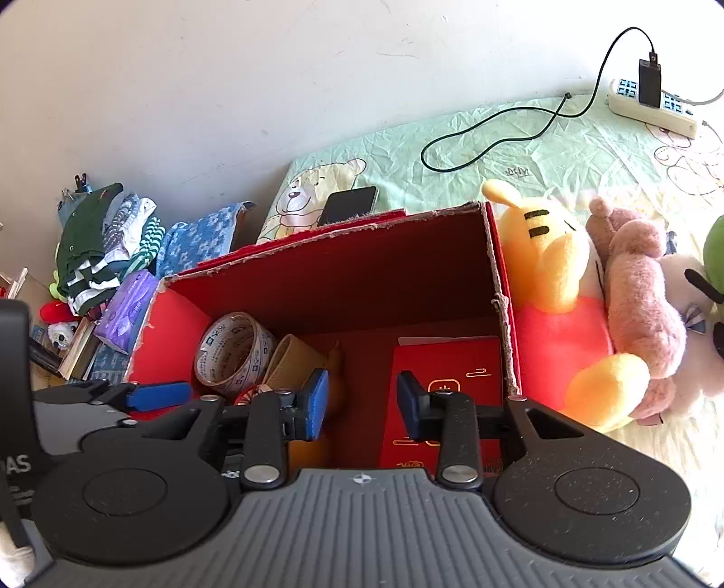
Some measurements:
I'm trying to figure out how much farther back the point at (345, 57) is than the point at (275, 277). Any idea? Use centimeters.
Answer:
17.5 cm
The point at (605, 424) — depth? Use centimeters.
Answer:
11.8 cm
Along the viewing direction, how far away is the point at (216, 64)? Use centimeters.
Answer:
42.4 cm
Is the point at (557, 234) out past 12 cm from the camera? True or false?
Answer:
true
Find the distance between the point at (605, 424) and the point at (216, 64). Use centimeters.
Answer:
64.9 cm
Tell me the distance from the viewpoint to the point at (162, 514). Use centimeters.
Answer:
4.0 cm
